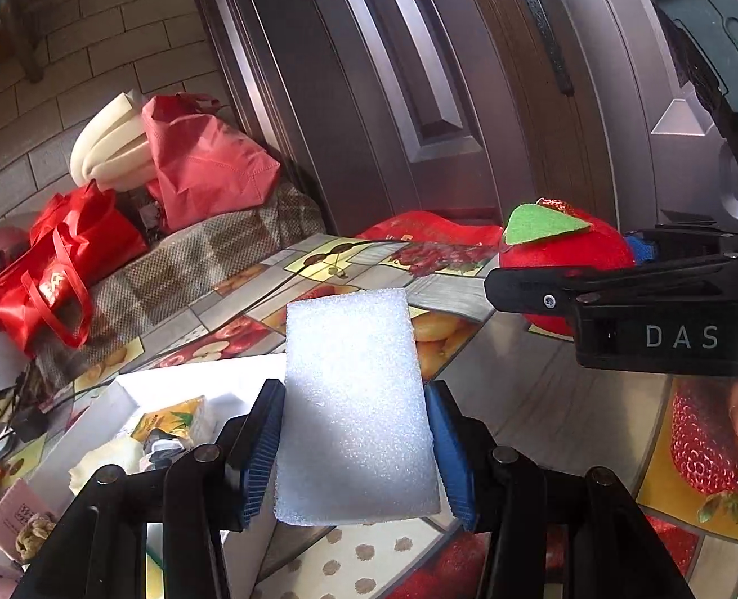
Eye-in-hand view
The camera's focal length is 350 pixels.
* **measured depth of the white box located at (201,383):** 26.4 cm
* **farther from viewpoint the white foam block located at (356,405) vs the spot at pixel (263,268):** the spot at pixel (263,268)
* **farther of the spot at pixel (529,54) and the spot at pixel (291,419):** the spot at pixel (529,54)
